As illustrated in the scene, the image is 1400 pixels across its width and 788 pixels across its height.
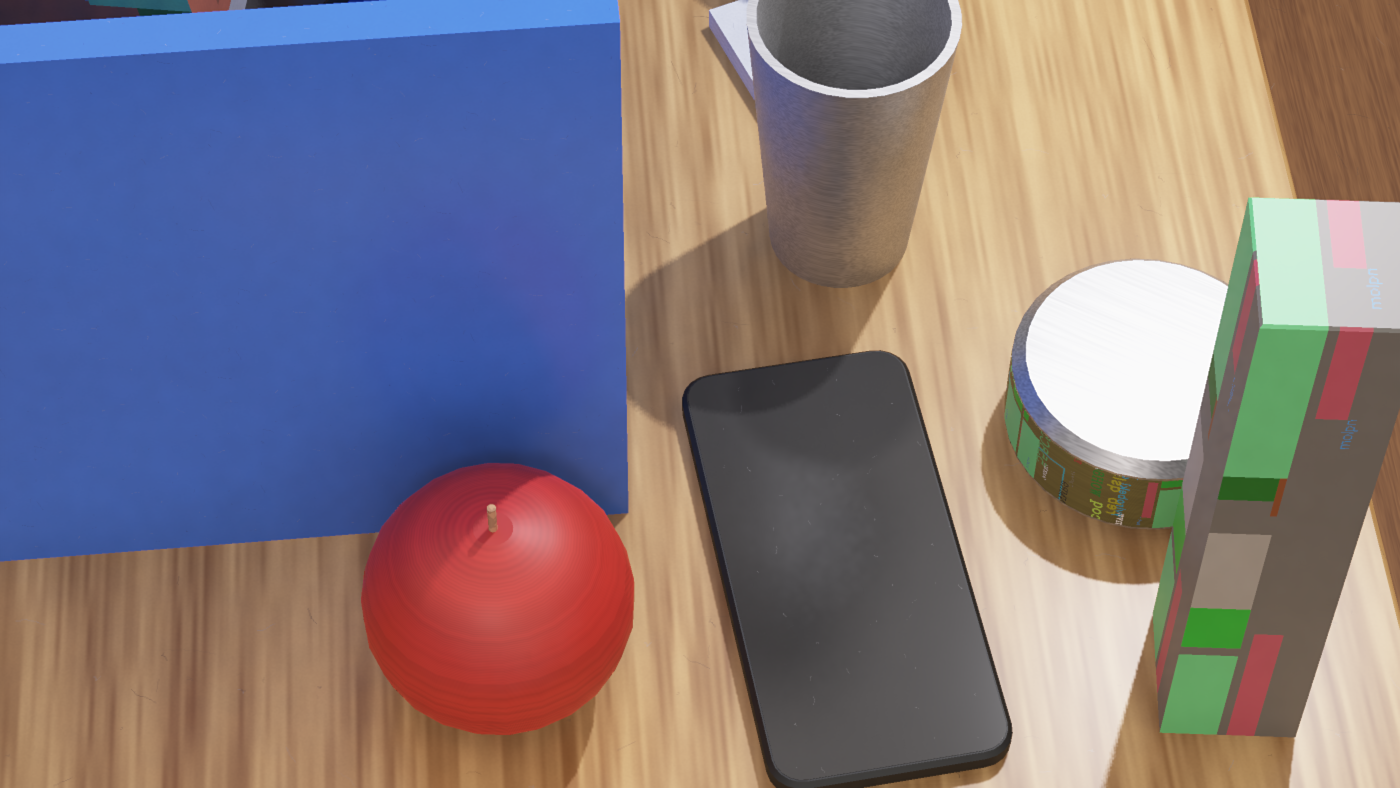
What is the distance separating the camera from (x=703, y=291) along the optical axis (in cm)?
102.5

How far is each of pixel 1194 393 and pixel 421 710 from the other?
254 millimetres

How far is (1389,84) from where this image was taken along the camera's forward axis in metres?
2.22

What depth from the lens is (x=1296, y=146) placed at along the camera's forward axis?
7.159ft

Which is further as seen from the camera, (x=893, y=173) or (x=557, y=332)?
(x=893, y=173)

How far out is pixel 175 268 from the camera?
0.86 m

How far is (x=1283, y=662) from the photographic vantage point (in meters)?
0.89

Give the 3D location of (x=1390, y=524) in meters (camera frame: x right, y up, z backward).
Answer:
(0.437, -0.083, -1.995)

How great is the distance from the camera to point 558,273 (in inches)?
34.44

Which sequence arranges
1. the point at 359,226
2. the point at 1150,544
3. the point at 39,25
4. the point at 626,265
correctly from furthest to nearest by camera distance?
1. the point at 626,265
2. the point at 1150,544
3. the point at 359,226
4. the point at 39,25

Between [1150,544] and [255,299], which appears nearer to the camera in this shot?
[255,299]

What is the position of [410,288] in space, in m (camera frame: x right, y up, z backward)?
(-0.080, 0.029, -0.874)

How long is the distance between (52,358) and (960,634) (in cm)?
27.7

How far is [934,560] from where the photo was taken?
0.95 metres

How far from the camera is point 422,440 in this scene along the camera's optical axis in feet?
3.06

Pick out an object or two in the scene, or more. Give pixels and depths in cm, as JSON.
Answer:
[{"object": "cup", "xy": [843, 138], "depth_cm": 95.5}, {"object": "can", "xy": [1113, 386], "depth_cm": 96.0}]

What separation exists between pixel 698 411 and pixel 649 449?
0.77 inches

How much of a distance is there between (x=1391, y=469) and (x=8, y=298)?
1323 millimetres
